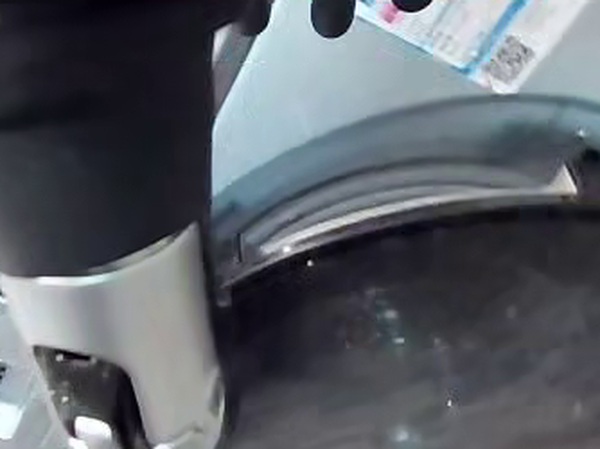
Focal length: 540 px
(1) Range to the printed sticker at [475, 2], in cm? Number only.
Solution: 22.1
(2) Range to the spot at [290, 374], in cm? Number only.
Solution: 27.2
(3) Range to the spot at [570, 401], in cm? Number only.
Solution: 33.2
